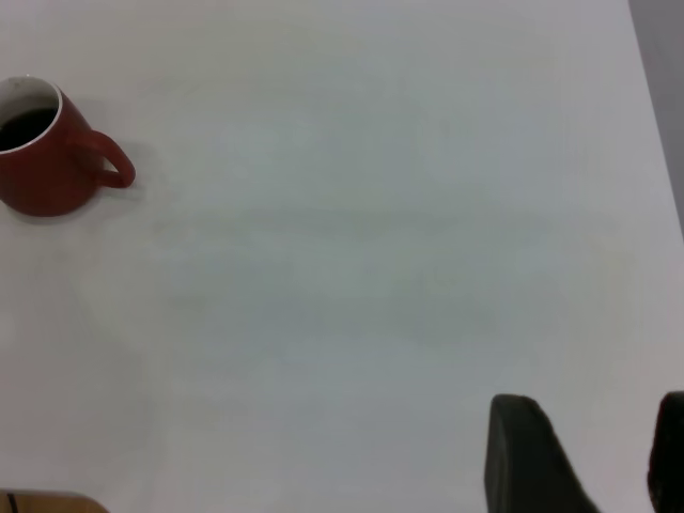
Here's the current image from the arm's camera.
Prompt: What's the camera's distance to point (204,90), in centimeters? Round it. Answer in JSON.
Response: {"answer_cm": 63}

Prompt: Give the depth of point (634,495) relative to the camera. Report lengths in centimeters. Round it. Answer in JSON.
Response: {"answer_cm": 45}

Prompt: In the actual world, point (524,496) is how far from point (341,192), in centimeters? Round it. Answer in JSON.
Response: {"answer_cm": 49}

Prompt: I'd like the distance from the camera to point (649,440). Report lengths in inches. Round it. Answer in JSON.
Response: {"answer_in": 18}

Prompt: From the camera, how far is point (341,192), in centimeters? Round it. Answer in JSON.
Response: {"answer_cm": 57}

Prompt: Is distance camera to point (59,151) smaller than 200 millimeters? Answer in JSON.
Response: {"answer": false}

